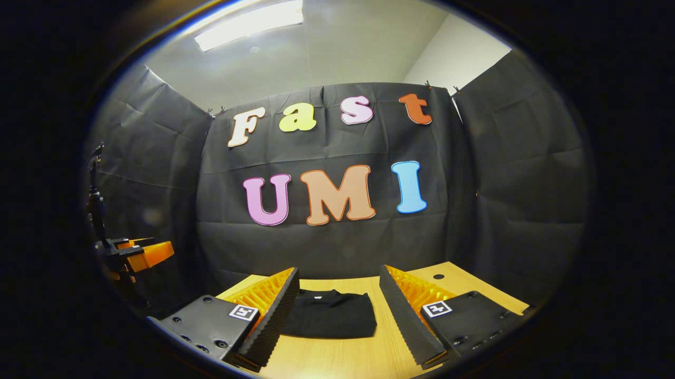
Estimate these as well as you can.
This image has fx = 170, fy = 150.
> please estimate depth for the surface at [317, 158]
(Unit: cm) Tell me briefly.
88.1 cm from the camera.
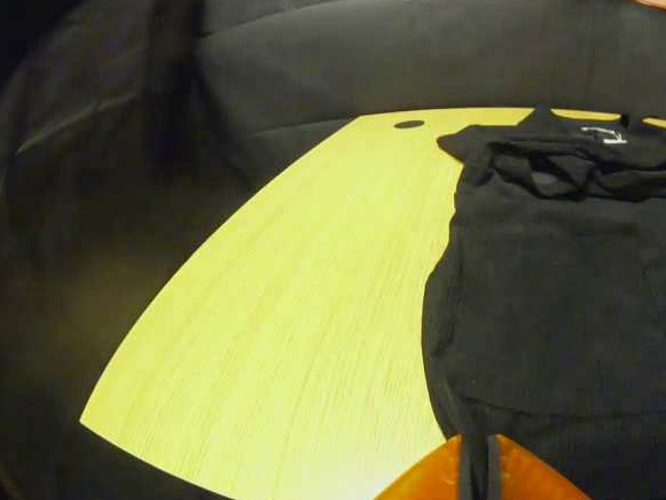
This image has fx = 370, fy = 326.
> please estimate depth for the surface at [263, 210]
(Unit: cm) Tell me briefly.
40.1 cm from the camera.
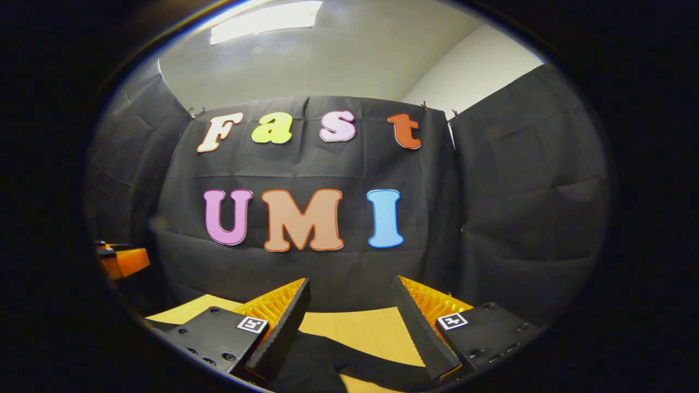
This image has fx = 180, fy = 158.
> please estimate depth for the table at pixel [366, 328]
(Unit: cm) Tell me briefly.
57.0 cm from the camera.
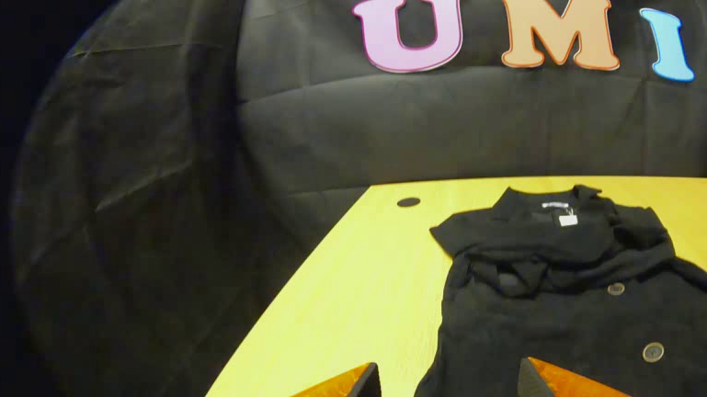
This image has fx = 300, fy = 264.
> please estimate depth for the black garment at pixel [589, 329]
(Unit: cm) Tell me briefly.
18.5 cm from the camera.
